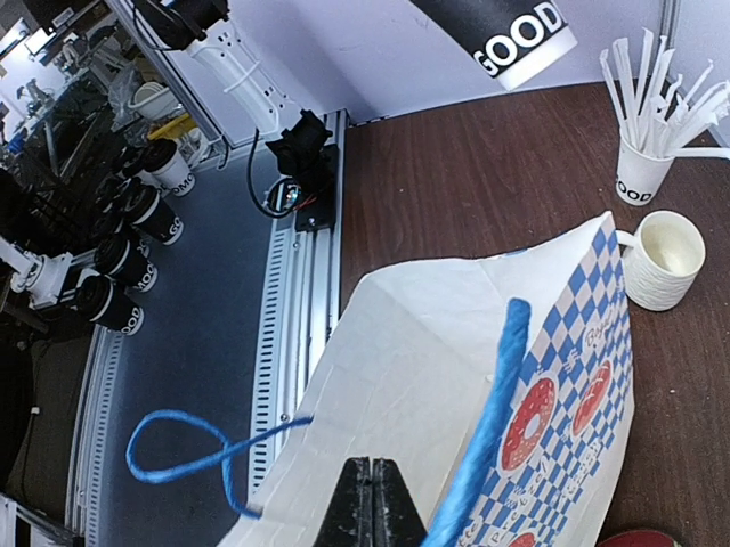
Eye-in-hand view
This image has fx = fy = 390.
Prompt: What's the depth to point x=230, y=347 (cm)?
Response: Depth: 55.9 cm.

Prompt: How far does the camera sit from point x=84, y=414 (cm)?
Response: It's about 58.4 cm away.

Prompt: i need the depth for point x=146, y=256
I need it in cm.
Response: Approximately 72.8 cm.

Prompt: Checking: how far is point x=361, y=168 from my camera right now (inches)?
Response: 26.4 in, roughly.

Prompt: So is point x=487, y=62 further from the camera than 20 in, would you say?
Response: No

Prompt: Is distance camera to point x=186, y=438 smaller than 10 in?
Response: No

